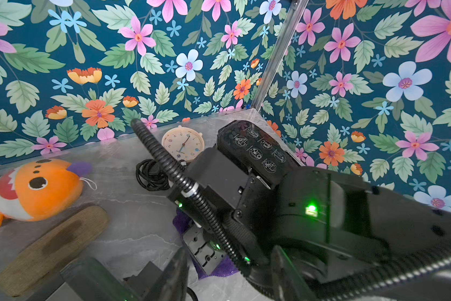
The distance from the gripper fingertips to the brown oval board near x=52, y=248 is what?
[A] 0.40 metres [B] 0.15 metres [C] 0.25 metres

[A] 0.40 metres

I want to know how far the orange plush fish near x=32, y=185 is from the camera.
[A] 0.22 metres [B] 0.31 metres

[B] 0.31 metres

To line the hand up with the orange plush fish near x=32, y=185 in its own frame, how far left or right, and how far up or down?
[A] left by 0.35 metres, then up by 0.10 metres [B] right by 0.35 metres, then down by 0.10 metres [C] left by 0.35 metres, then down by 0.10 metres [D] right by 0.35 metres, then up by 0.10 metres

[C] left by 0.35 metres, then down by 0.10 metres

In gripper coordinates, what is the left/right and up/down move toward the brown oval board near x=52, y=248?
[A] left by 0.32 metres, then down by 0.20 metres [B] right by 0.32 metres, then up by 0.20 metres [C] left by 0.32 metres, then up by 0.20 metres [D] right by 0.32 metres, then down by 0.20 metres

[A] left by 0.32 metres, then down by 0.20 metres

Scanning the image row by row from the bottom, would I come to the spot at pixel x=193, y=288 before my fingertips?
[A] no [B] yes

[B] yes

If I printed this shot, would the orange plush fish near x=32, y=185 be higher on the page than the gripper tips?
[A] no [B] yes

[B] yes

